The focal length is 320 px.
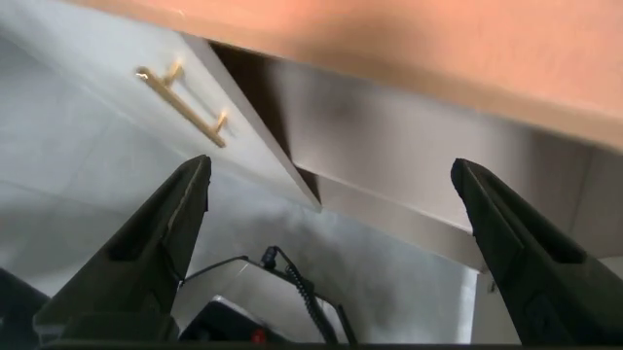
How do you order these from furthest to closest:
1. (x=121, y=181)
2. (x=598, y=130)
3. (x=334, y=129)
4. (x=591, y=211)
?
(x=121, y=181), (x=334, y=129), (x=591, y=211), (x=598, y=130)

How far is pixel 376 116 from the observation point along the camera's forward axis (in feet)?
1.757

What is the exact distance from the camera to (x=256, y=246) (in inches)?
37.35

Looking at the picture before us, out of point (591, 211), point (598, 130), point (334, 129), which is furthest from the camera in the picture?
point (334, 129)

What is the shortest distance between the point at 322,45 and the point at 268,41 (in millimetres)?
30

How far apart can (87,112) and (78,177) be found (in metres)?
0.141

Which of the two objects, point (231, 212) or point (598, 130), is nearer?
point (598, 130)

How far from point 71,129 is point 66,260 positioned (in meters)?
0.310

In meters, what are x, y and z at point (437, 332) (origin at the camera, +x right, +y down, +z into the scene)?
(0.317, 0.395, 0.792)

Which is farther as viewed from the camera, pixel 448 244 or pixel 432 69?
pixel 448 244

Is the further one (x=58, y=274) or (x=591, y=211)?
(x=58, y=274)

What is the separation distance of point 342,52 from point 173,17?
107 millimetres

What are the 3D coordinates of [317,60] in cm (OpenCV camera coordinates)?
(0.4, -5.9, 16.7)

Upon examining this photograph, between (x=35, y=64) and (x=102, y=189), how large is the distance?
0.297m

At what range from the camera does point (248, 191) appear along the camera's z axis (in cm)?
100.6

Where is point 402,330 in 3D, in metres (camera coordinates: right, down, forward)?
(0.235, 0.398, 0.809)

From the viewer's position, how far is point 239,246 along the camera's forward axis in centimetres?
95.9

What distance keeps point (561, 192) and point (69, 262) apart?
958 mm

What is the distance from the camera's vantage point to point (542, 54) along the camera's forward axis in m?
0.143

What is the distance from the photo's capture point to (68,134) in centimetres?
62.2

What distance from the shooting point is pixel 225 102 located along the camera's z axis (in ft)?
1.075

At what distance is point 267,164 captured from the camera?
1.772 ft

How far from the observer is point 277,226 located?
952 millimetres
